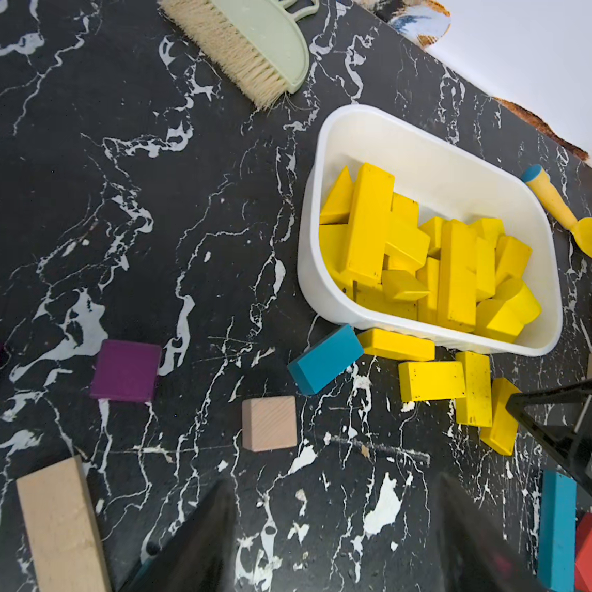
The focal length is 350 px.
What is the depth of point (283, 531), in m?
0.228
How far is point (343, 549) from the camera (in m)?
0.242
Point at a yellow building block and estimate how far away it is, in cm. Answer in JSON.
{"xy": [429, 379], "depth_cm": 29.1}
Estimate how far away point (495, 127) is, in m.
0.459
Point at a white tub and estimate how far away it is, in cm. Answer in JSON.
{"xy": [460, 188], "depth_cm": 33.9}
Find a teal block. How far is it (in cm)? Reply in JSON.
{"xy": [326, 360], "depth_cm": 24.5}
